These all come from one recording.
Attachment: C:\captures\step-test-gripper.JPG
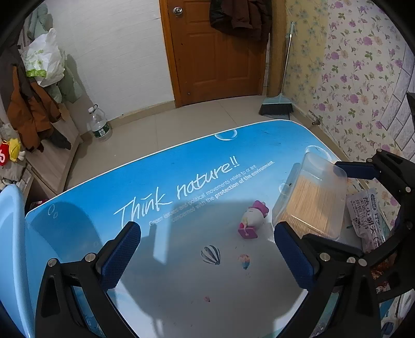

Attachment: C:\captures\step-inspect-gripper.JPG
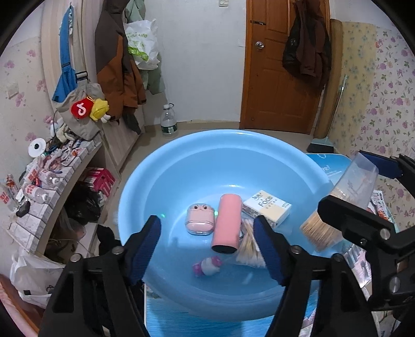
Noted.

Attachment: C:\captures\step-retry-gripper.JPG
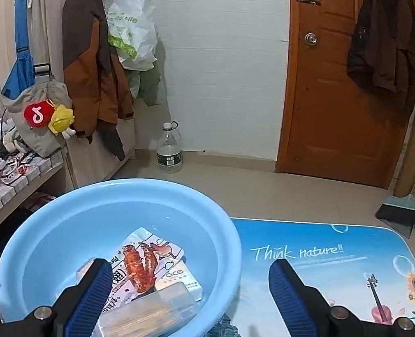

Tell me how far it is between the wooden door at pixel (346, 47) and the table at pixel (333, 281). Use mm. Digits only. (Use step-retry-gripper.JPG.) 1426
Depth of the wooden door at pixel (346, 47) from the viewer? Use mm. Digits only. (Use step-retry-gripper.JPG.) 1207
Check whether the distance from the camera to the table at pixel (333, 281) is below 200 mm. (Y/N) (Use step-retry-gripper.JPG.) N
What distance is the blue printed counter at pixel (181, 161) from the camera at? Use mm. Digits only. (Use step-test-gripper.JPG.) 198
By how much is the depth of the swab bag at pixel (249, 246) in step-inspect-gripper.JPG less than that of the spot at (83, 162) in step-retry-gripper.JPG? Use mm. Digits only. 983
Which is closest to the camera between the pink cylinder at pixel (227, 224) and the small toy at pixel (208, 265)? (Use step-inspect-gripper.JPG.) small toy
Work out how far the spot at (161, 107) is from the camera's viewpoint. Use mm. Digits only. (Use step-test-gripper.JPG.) 1316
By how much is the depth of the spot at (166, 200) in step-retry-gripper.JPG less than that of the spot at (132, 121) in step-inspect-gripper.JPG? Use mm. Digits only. 784
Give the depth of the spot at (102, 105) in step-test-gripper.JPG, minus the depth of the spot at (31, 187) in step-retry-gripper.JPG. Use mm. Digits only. 268
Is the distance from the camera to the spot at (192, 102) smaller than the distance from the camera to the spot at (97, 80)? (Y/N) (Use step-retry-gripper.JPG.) N
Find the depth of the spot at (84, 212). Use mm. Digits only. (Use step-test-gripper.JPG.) 156
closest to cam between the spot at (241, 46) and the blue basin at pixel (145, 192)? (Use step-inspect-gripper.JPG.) blue basin at pixel (145, 192)
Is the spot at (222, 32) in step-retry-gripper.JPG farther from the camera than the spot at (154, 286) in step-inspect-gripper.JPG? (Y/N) Y
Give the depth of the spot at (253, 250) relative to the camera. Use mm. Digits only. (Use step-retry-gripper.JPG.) 352
